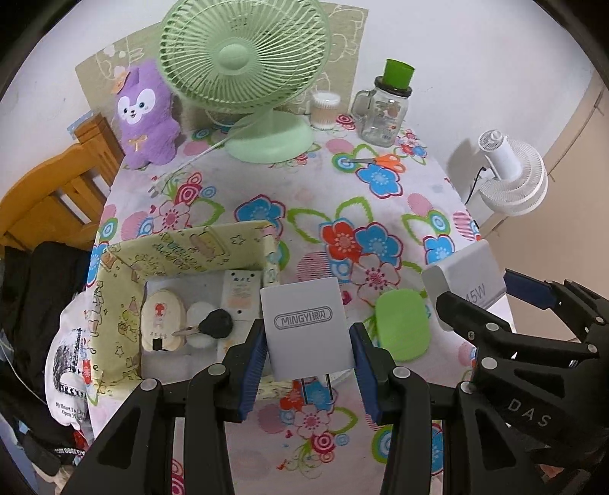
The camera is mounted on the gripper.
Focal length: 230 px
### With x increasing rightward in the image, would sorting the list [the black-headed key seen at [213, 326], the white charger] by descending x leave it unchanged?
no

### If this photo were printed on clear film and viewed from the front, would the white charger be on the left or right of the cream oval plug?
right

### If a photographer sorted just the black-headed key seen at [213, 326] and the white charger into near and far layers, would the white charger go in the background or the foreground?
the foreground

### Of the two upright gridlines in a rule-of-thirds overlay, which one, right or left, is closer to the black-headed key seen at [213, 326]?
left

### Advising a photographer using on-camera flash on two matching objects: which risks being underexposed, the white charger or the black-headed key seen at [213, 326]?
the black-headed key

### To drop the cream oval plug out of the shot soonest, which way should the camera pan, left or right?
right

